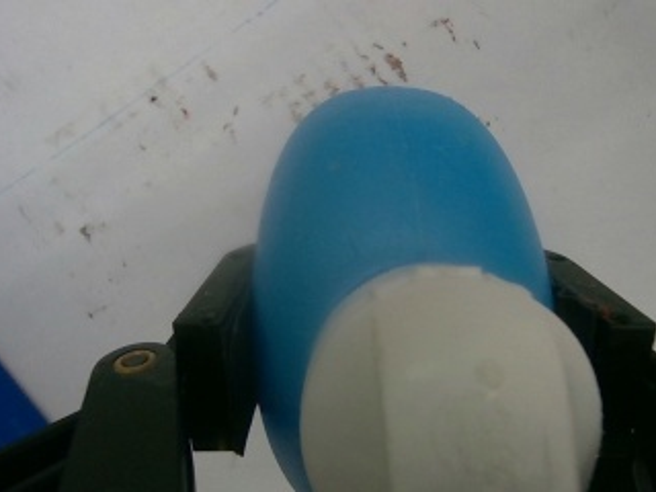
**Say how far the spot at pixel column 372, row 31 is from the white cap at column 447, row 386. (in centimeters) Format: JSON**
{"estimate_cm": 22.9}

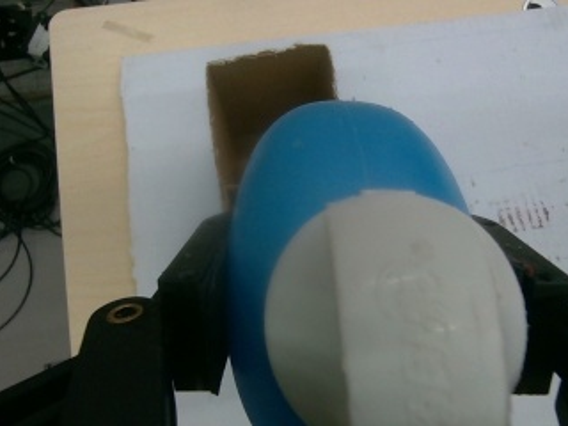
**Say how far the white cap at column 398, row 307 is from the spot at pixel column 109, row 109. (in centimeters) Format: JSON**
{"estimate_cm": 51.5}

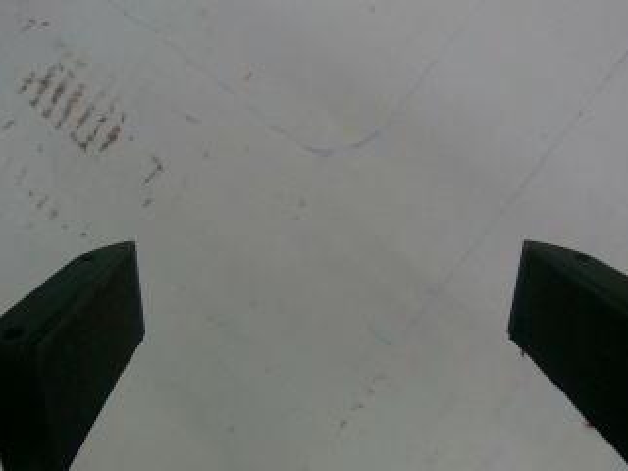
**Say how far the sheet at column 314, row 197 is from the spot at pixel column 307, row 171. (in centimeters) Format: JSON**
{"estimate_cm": 1.4}

